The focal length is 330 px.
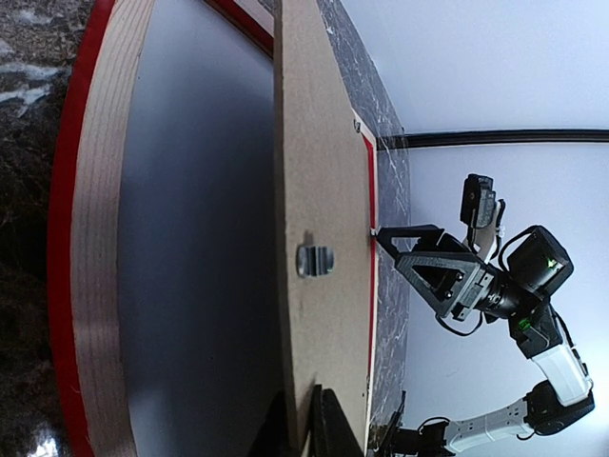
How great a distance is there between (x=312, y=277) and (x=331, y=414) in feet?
0.123

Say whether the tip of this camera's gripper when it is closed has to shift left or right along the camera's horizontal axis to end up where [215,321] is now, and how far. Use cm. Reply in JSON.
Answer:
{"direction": "left", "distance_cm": 4.1}

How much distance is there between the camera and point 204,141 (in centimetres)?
14.5

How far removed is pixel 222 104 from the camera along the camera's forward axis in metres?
0.156

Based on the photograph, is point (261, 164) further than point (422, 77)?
No

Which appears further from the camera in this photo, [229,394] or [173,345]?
[229,394]

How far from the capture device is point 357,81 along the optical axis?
387mm

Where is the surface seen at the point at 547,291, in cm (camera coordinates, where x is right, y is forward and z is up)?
(29.7, 30.1, -7.3)

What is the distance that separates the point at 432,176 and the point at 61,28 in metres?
0.928

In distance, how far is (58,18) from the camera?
0.073m

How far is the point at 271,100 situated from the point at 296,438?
189mm

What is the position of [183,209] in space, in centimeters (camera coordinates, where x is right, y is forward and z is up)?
(-4.8, 13.3, 0.8)

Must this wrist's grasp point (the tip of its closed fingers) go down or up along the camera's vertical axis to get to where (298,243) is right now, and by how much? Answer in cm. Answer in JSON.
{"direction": "up", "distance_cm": 5.1}

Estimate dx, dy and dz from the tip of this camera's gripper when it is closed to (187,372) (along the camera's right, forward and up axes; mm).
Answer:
(-50, 37, -9)

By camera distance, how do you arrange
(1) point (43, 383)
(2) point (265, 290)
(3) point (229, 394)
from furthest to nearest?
1. (2) point (265, 290)
2. (3) point (229, 394)
3. (1) point (43, 383)

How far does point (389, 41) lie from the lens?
472 mm

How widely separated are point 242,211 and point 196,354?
0.250 feet

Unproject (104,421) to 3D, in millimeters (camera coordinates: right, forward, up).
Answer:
(-65, 84, -65)

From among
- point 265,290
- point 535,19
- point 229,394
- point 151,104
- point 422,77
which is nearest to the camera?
point 151,104

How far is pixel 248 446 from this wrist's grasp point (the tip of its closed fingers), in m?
0.107

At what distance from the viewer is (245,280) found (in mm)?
171

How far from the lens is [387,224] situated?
1.704 feet

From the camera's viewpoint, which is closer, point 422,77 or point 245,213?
point 245,213

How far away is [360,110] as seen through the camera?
390mm

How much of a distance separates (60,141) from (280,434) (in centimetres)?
10.4

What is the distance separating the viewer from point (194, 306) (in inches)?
5.41

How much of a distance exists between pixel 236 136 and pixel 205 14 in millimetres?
69
